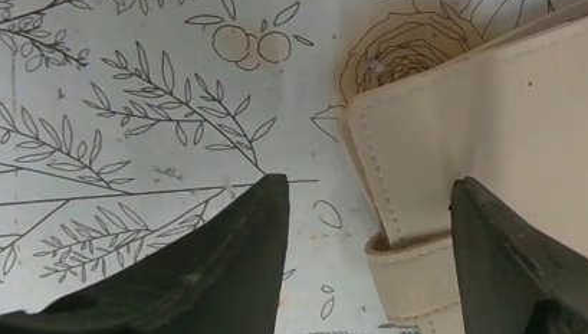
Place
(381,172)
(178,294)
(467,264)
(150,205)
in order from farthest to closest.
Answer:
1. (150,205)
2. (381,172)
3. (467,264)
4. (178,294)

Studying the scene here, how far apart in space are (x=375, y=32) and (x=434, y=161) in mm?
36

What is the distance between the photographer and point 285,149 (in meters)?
0.166

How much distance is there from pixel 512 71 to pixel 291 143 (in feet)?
0.195

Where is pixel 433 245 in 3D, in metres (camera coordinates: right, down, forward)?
(0.035, 0.020, 0.155)

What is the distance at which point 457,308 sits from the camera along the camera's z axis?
163mm

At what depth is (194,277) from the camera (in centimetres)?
8.9

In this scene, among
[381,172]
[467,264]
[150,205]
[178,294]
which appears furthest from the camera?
[150,205]

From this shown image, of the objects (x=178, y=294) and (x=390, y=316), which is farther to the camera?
(x=390, y=316)

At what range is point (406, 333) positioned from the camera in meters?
0.193

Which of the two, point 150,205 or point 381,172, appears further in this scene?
point 150,205

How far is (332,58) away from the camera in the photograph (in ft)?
0.511

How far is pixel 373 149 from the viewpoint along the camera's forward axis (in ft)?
0.482

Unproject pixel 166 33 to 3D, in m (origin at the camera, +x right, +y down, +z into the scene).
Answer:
(-0.030, -0.032, 0.152)

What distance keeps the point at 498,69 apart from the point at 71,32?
101 mm

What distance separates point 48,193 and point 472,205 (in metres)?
0.108

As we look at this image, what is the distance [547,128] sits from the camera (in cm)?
14.8

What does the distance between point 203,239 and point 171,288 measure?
0.021 m

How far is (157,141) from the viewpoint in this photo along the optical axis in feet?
0.536

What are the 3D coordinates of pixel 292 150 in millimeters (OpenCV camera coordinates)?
(0, -5, 166)

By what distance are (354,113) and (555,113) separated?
5.0cm

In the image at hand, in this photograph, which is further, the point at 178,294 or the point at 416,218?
the point at 416,218

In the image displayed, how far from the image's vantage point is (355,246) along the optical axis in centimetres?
17.9
